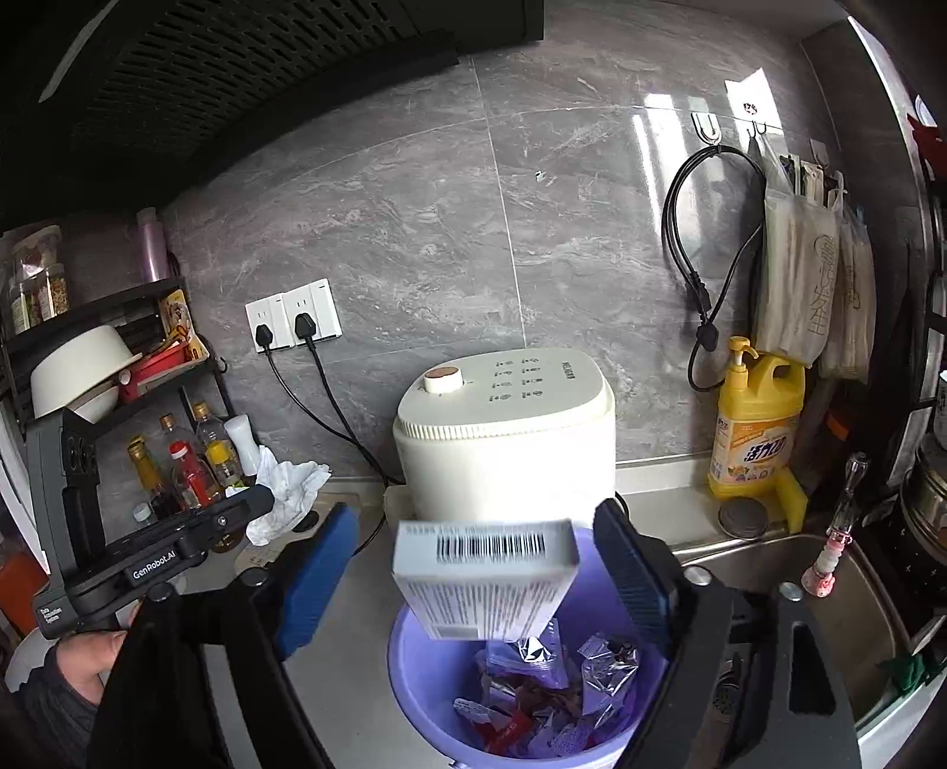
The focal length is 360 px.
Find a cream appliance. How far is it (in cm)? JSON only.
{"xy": [498, 436], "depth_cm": 26.5}
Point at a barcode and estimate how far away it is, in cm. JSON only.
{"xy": [495, 546], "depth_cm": 10.5}
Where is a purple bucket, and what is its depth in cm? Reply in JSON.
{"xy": [429, 671], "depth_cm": 21.2}
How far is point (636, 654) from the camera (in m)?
0.20
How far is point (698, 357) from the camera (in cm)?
43.0
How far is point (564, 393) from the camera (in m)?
0.29
